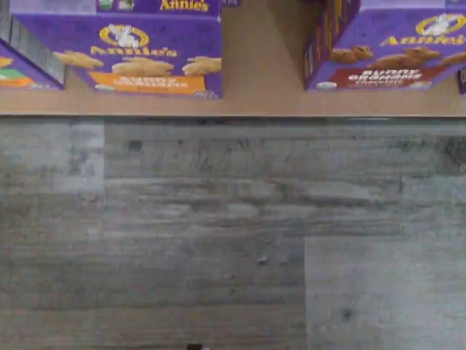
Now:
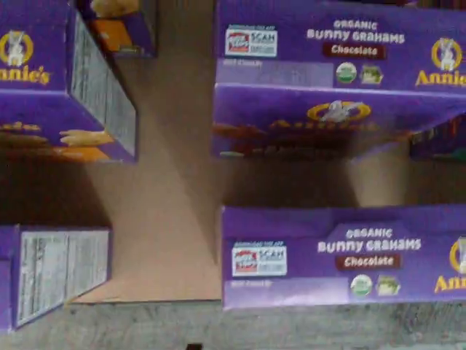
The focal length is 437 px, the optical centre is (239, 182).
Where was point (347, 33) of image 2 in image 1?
out of view
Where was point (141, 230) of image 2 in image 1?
[244, 59]
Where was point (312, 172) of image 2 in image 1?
hidden
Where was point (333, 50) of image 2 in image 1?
out of view
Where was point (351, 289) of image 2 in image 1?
out of view
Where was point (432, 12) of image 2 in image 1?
out of view
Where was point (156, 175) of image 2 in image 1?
[255, 15]
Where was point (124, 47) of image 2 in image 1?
out of view
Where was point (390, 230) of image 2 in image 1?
out of view
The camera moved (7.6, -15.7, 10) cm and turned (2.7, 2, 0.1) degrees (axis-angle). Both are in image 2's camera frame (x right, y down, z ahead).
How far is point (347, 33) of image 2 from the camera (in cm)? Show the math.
In image 1: out of view, so can't triangulate
Estimated depth ≈ 21.6 cm
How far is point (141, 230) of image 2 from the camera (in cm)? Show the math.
In image 1: (244, 59)
Lens distortion: small
Without the rotation = (244, 59) rotated by (-2.7, -2, -0.1) degrees = (229, 81)
Shift in y = 81 − 230 = -149 px
Pixels from centre = 81 − 182 = -101 px
Depth = (focal length × move down − pixels from centre × move ahead) ÷ shift = (437 × (-15.7) − (-101) × 10) ÷ (-149) = (-6860.9 − (-1010)) ÷ (-149) = -5850.9 ÷ (-149) = 39.3 cm
